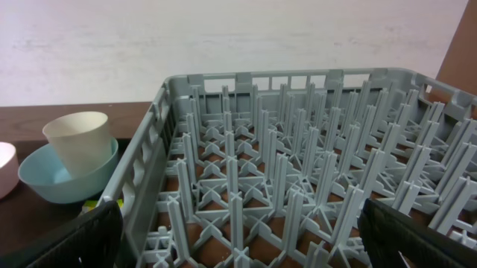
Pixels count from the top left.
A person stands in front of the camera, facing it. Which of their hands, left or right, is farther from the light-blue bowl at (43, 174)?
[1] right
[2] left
2
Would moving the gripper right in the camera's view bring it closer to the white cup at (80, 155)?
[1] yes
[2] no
2
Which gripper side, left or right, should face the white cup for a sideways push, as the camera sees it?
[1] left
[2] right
1
